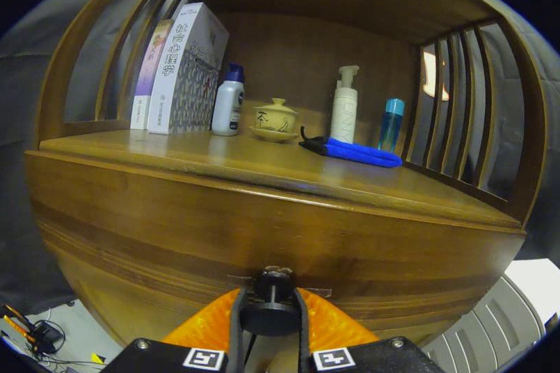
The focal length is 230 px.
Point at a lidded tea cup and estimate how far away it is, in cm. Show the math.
Location: (275, 120)
Edge pixels: (253, 120), (295, 120)
Size in the image = 295 - 253 = 42 px
Real size: about 6.7 cm
Distance from the camera = focal length * real size / size in the image = 230 * 6.7 / 42 = 36.7 cm
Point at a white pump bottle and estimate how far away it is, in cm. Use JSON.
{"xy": [344, 106], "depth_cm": 35.6}
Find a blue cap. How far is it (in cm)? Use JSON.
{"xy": [235, 74], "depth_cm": 30.8}
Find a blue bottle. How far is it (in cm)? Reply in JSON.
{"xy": [391, 124], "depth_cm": 35.2}
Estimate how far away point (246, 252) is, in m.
0.14
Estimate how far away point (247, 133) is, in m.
0.43
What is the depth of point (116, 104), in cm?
26.0
